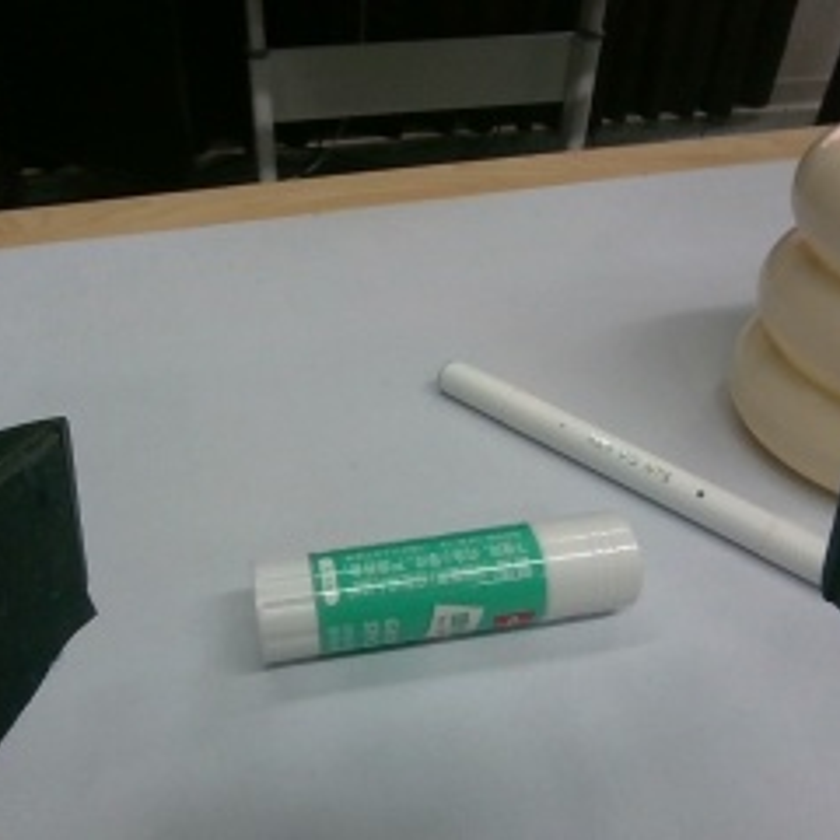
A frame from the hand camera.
Suppose the frame gets spun around a half turn. Would the white stick @ (621, 467) then be to the left or right of the green glue stick @ (446, 582)?
=> left
From the camera's view, which way should the green glue stick @ (446, 582) be slid if it is meant to get closer to the white stick @ (621, 467) sideways: left or right?
=> right
